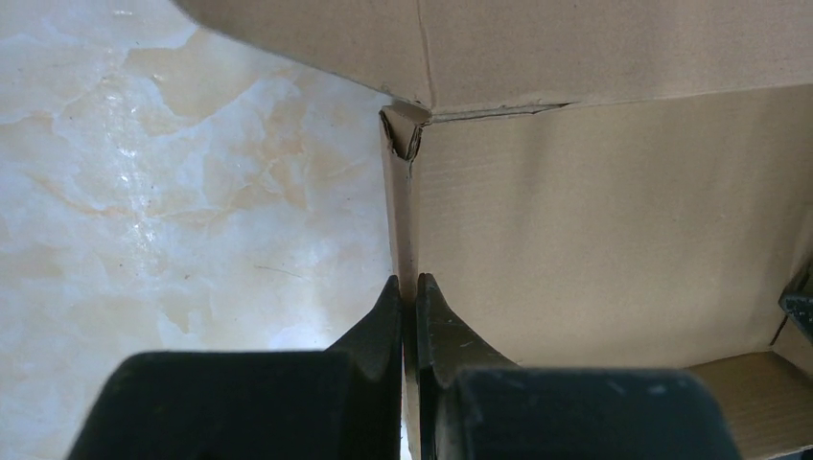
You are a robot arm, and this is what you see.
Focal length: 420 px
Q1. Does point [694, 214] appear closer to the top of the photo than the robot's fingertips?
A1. Yes.

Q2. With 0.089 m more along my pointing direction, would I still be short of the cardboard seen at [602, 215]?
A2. No.

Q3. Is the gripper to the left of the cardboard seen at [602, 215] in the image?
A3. Yes.

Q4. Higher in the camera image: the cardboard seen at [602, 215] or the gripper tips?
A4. The cardboard seen at [602, 215].

